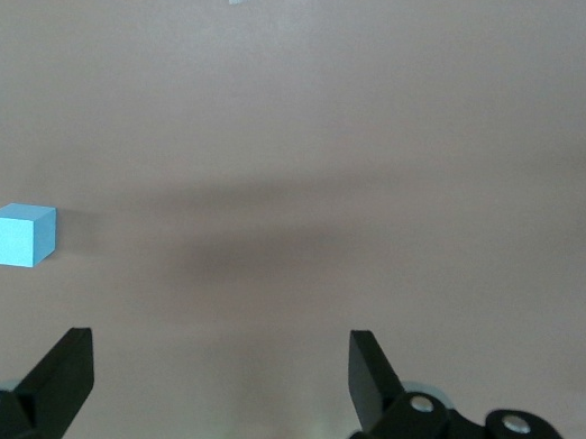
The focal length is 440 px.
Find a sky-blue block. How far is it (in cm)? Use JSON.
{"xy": [18, 230], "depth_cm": 53.0}
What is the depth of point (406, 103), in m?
0.541
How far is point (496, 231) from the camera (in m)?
0.577
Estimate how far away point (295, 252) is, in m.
0.587
